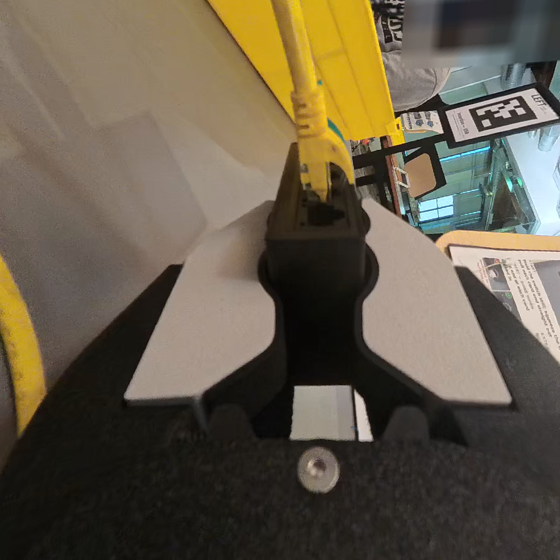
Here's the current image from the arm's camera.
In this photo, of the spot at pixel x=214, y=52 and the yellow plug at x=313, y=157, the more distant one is the spot at pixel x=214, y=52.
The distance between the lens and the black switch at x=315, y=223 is 8.7 centimetres.
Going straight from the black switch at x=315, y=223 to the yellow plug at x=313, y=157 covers 1.8 centimetres.
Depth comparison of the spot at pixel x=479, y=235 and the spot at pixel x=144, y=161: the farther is the spot at pixel x=479, y=235.
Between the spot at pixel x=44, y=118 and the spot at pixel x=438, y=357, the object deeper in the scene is the spot at pixel x=44, y=118.
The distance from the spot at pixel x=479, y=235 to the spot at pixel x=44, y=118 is 42.8 centimetres.
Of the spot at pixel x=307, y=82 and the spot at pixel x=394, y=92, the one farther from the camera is the spot at pixel x=394, y=92.
